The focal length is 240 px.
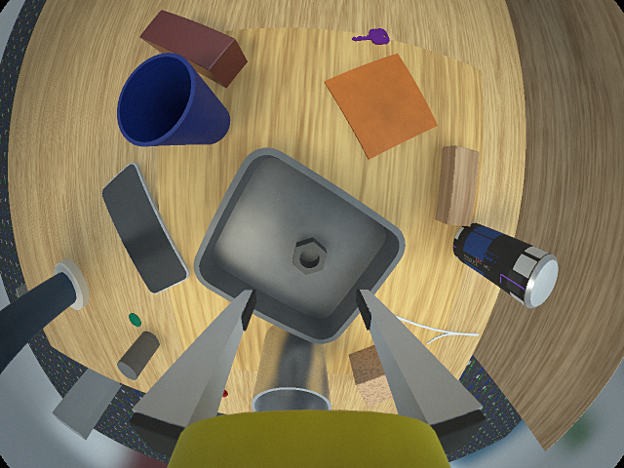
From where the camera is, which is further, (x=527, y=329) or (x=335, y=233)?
(x=527, y=329)

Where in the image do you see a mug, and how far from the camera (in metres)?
(291, 371), 0.196 metres

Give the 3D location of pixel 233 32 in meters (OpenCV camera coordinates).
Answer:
(-0.088, -0.227, 0.190)

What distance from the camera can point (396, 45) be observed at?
0.655 feet

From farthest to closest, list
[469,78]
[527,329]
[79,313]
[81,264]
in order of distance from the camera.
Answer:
[527,329], [79,313], [81,264], [469,78]

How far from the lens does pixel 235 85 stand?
20.9 cm

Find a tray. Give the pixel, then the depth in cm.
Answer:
(273, 237), 25.0 cm

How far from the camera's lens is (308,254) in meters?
0.257

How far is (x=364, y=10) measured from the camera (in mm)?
187

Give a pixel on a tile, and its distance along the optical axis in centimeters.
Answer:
[381,104], 21.7 centimeters

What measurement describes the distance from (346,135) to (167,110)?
17.7 cm

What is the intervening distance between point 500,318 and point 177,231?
69.6 centimetres

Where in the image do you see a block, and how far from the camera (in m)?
(457,185), 0.216 m

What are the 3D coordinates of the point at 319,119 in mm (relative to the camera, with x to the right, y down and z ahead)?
(7, -116, 223)

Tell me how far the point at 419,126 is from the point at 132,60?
0.369 m

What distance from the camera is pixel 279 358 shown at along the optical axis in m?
0.216

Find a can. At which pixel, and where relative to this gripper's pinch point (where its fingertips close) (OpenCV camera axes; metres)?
[507, 262], offset (0.183, -0.019, -0.005)

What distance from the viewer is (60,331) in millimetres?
295

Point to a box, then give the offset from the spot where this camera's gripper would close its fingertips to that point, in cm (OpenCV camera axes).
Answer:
(370, 376), offset (7.5, 12.8, 7.7)

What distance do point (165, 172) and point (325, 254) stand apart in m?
0.202

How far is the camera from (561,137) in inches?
10.30

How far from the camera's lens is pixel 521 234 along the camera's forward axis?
0.406 meters

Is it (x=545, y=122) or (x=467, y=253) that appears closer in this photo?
(x=467, y=253)
